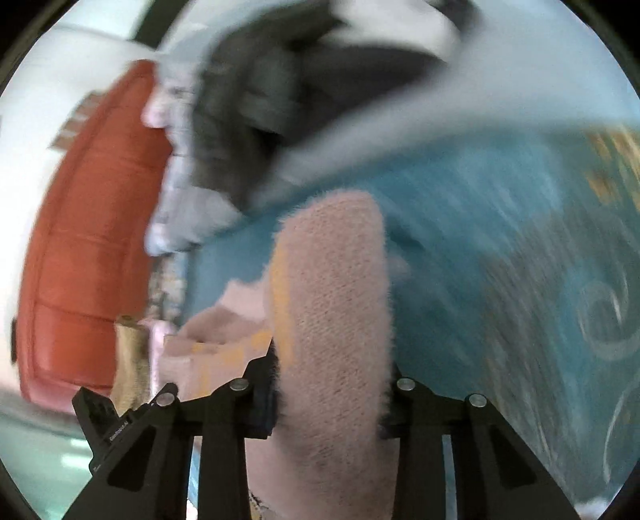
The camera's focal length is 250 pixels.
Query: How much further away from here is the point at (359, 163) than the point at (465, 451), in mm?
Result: Depth difference is 159 mm.
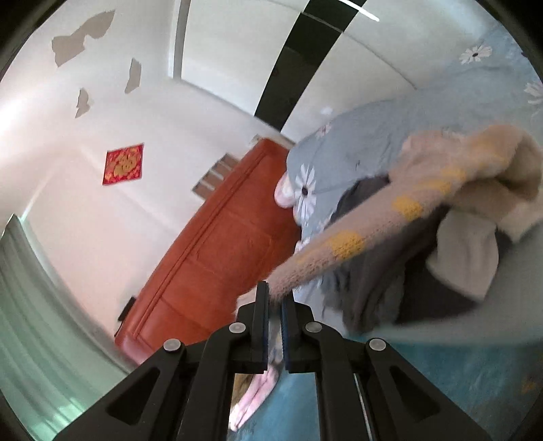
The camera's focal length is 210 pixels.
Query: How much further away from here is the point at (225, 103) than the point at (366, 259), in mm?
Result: Depth difference is 1328 mm.
